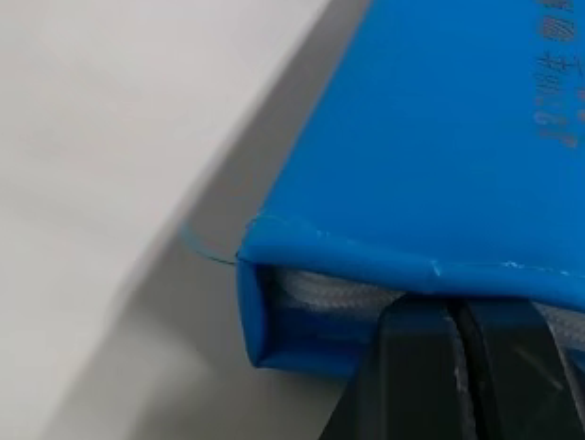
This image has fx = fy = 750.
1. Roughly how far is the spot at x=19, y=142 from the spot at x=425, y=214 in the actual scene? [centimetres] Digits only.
8.2
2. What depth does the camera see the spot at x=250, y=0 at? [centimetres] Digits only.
19.7
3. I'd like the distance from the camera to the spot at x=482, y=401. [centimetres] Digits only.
6.8
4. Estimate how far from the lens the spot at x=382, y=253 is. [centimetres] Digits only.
8.9
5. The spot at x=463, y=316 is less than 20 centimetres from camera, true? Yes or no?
Yes.
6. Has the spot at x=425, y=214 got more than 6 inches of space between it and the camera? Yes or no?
No.
